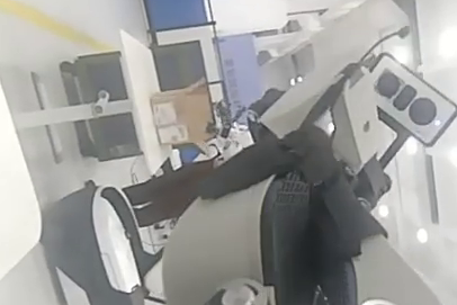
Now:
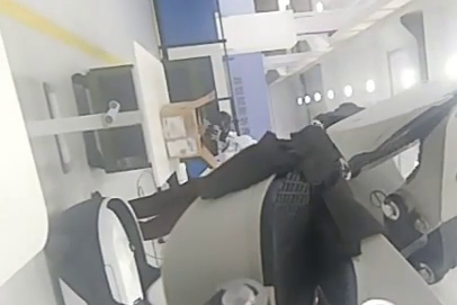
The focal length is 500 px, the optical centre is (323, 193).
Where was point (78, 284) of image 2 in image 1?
[75, 272]
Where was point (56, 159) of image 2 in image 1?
[48, 149]
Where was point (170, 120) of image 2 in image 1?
[161, 107]
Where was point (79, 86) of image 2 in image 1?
[67, 74]
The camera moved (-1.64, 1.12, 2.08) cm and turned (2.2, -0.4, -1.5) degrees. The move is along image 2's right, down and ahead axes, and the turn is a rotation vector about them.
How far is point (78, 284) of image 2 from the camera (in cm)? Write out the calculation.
Same point in image 1: (75, 272)
Lens distortion: small
Corrected for the turn = (75, 272) rotated by (-2.2, 0.4, 1.5) degrees = (75, 285)
Disparity in x = 75 - 78 = -3 px, too small to triangulate
Depth by eye ≈ 227.0 cm
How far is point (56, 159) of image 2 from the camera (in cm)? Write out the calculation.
Same point in image 1: (48, 149)
Lens distortion: small
Corrected for the turn = (48, 149) rotated by (-2.2, 0.4, 1.5) degrees = (54, 161)
Disparity in x = 54 - 56 = -2 px, too small to triangulate
Depth by eye ≈ 257.7 cm
